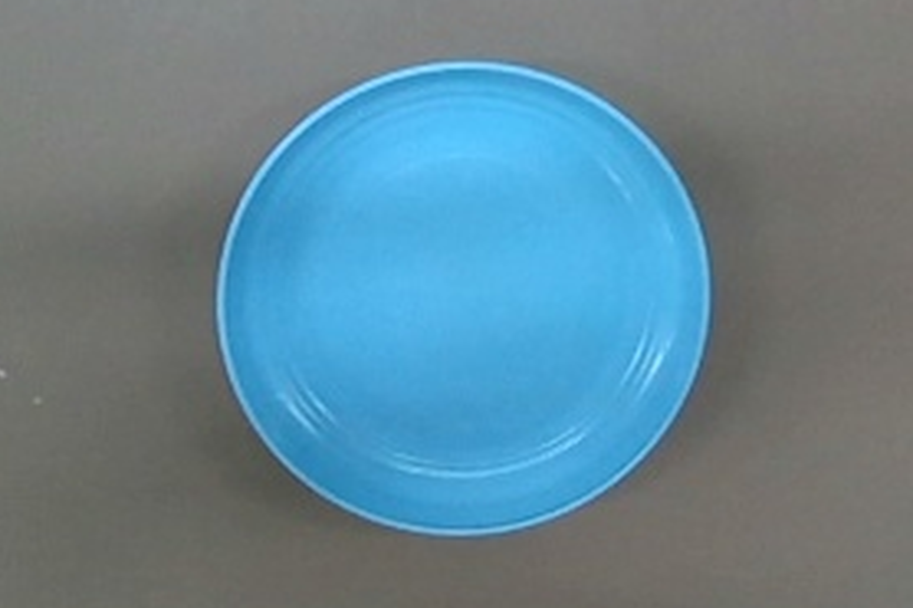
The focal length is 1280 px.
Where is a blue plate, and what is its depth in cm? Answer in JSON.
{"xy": [464, 267], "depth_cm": 52.9}
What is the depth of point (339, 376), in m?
0.53
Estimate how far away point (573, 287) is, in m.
0.54
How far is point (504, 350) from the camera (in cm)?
53.6
